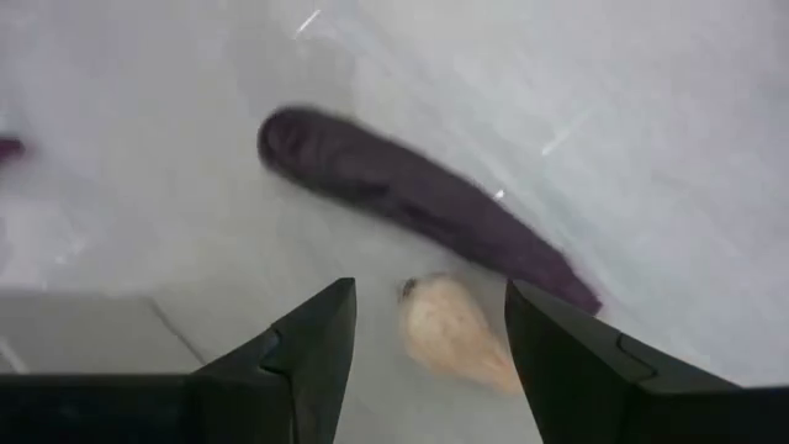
Input: If this image loads line by line from the top down, which of the pale garlic bulb or the dark purple eggplant appears on screen first?
Output: the dark purple eggplant
Input: Scanning the photo bottom row first and moving up, which gets encountered later, the pale garlic bulb or the dark purple eggplant?
Output: the dark purple eggplant
